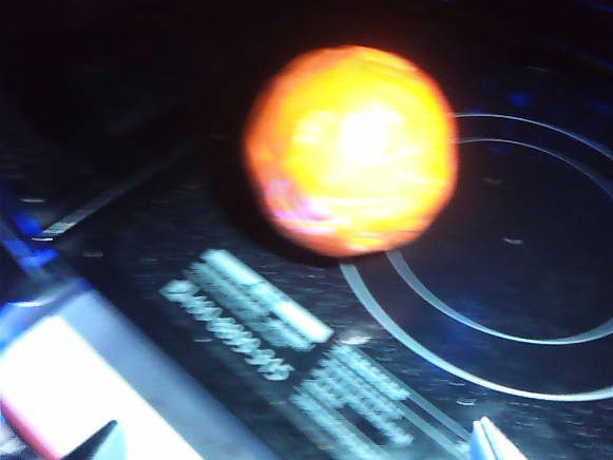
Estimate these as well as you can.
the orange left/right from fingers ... Right by 9 millimetres.
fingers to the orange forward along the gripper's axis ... 87 millimetres.
